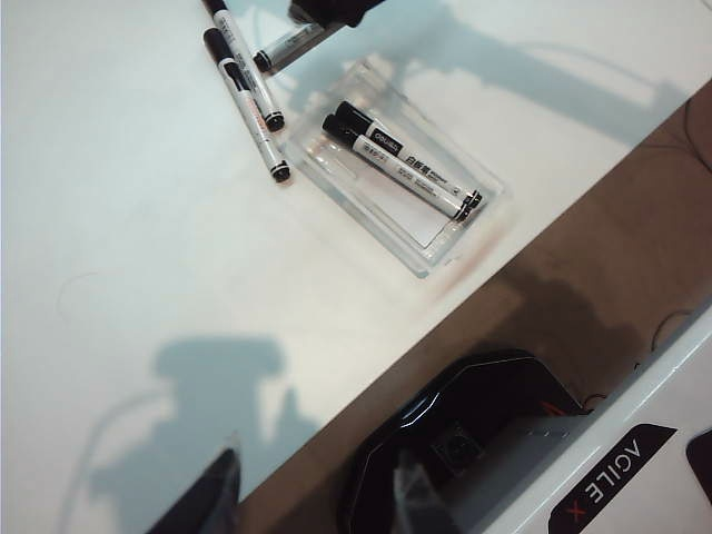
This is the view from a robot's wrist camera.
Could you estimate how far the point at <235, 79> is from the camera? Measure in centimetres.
42.8
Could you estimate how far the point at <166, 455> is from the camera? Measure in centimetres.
37.7
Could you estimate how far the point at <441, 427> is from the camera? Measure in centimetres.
104.8
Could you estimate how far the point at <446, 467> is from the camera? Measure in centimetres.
103.1
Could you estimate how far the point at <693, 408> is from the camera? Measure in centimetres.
43.3
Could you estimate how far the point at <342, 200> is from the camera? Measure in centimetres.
42.7
